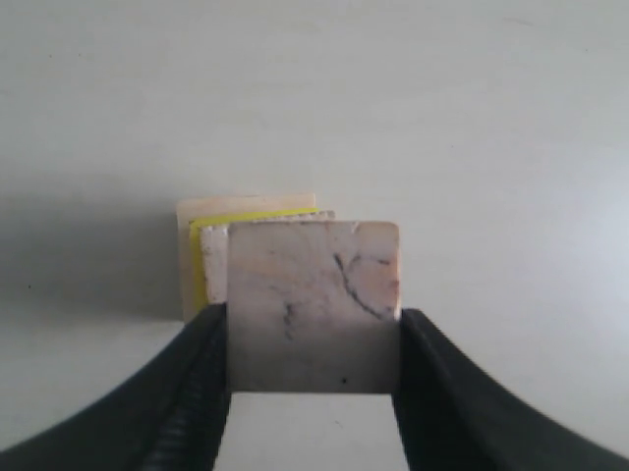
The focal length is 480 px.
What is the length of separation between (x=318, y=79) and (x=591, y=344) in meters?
0.316

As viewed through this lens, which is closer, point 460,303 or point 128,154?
point 128,154

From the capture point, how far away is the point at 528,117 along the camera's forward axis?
415mm

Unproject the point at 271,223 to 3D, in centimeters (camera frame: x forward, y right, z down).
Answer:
(11.0, -0.9, 0.2)

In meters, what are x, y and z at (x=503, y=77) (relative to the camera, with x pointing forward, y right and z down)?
(0.413, 0.162, -0.116)

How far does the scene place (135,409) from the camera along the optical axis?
2.83 inches

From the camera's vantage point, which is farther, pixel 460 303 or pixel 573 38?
pixel 573 38

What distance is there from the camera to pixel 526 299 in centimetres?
40.3

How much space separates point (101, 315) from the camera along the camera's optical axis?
13.11 inches

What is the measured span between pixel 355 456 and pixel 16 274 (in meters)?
0.332

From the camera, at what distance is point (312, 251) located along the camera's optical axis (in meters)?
0.110

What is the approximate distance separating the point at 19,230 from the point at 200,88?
0.514ft

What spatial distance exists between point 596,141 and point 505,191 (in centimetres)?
10.0

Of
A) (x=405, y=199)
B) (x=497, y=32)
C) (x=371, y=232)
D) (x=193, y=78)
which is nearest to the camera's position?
(x=371, y=232)

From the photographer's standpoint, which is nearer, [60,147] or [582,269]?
[60,147]

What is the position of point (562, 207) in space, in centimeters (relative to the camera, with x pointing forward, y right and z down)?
(41.6, 21.3, -0.5)

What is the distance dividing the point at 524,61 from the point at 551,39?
0.115ft

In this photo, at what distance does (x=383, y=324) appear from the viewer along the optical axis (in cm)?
10.8

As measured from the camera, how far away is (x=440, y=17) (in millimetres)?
405

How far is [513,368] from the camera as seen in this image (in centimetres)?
39.5

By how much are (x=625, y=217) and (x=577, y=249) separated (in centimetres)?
5.7

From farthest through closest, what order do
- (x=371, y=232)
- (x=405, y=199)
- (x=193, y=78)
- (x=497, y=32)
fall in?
(x=497, y=32) → (x=405, y=199) → (x=193, y=78) → (x=371, y=232)

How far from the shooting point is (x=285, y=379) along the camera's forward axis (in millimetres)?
82
